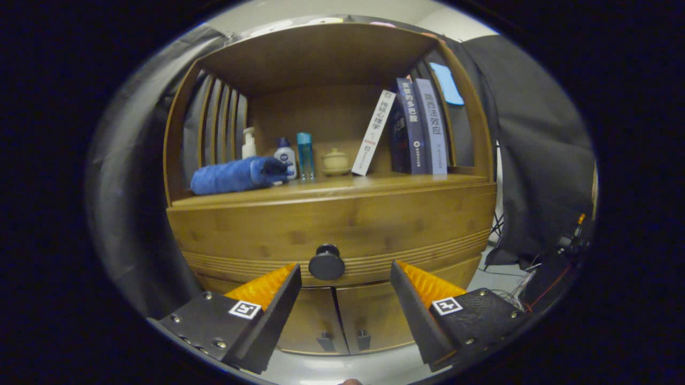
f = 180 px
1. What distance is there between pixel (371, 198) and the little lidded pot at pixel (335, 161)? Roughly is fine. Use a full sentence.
Between pixel (371, 198) and the little lidded pot at pixel (335, 161), the distance is 264 mm.
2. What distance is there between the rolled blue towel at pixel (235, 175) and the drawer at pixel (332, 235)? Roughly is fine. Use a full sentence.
Between the rolled blue towel at pixel (235, 175) and the drawer at pixel (332, 235), the distance is 191 mm.
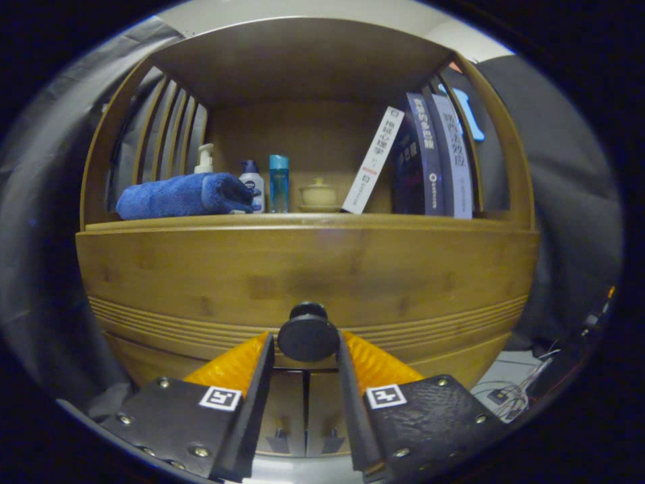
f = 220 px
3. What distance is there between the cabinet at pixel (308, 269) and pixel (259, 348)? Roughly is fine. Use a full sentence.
Between the cabinet at pixel (308, 269) and pixel (259, 348), the distance is 71 mm.
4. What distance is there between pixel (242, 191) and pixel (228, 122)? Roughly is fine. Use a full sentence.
Between pixel (242, 191) and pixel (228, 122), the distance is 345 mm.
